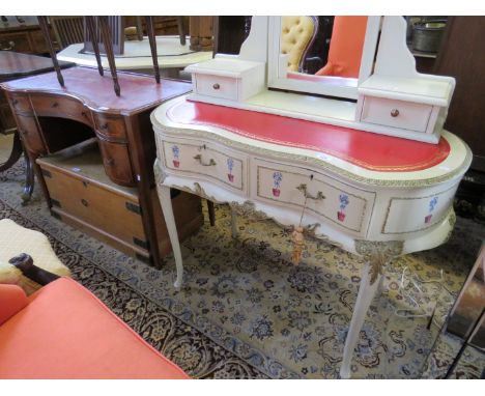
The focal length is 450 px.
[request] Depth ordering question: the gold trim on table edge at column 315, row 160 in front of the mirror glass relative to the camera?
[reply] yes
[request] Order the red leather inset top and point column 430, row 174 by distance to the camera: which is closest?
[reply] point column 430, row 174
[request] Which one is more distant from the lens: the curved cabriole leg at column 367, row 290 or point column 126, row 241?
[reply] point column 126, row 241
